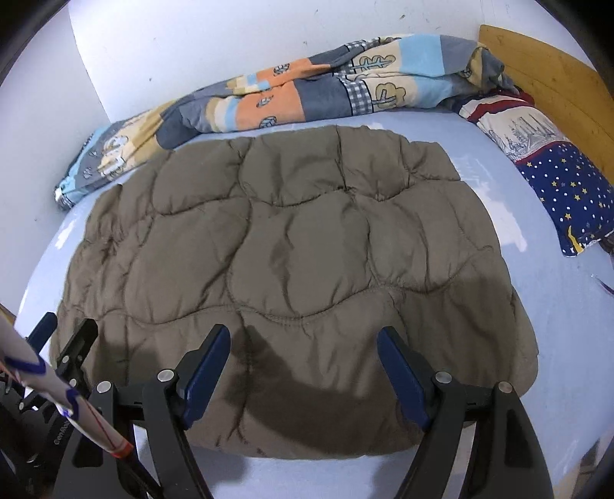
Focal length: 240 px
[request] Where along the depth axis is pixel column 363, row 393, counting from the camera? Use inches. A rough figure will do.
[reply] Depth: 5 inches.
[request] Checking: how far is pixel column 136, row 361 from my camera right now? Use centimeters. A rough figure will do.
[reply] Somewhere near 13 centimeters.
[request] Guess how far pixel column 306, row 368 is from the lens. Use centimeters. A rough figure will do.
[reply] Its depth is about 13 centimeters.
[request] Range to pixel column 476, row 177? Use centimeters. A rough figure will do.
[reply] It's roughly 32 centimeters from the lens.
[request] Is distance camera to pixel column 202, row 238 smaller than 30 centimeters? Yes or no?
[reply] yes
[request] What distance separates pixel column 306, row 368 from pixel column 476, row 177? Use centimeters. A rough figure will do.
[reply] Approximately 43 centimeters.
